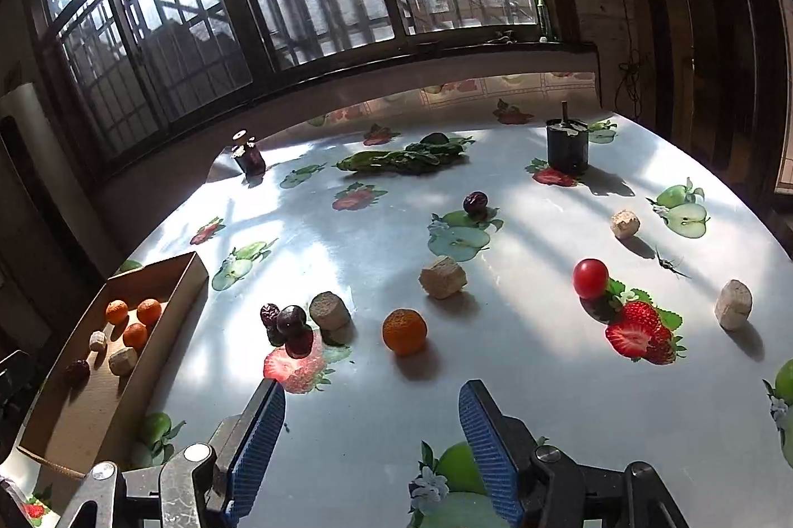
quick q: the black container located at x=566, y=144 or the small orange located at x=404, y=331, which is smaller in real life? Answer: the small orange
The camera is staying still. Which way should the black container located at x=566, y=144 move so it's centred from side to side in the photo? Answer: left
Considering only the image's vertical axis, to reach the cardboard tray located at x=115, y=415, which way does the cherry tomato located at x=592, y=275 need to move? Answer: down
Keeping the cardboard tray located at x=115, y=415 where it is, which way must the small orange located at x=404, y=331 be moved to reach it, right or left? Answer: left
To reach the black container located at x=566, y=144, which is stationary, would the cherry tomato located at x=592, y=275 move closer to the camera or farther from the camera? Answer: farther
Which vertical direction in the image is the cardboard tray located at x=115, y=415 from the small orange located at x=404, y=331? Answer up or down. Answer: down
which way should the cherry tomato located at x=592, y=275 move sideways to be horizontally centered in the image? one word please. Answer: left
